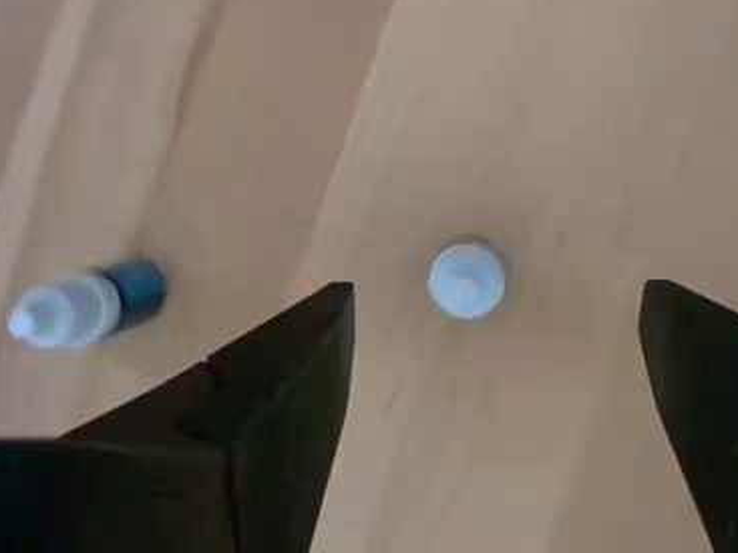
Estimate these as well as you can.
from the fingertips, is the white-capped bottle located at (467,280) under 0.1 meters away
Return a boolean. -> true
